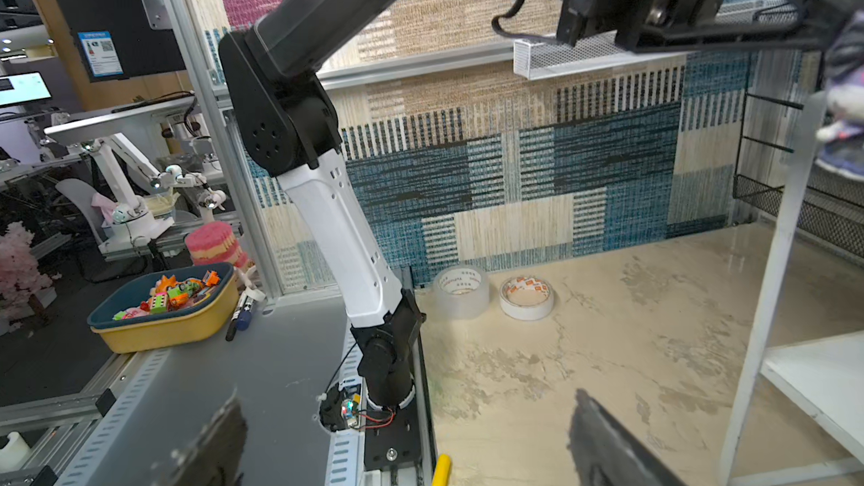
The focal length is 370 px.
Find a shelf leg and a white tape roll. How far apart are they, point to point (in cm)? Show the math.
Shelf leg: pixel (801, 158), depth ~ 23.8 cm
White tape roll: pixel (460, 285), depth ~ 68.5 cm
Gap across the image ~ 22.5 cm
Depth gap = 68.5 - 23.8 = 44.7 cm
Straight-line distance = sqrt(gap across the image**2 + depth gap**2) = sqrt(22.5**2 + 44.7**2) = 50.0 cm
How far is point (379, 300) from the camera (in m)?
0.439
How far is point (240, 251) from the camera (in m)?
0.907
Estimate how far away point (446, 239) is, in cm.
80.9
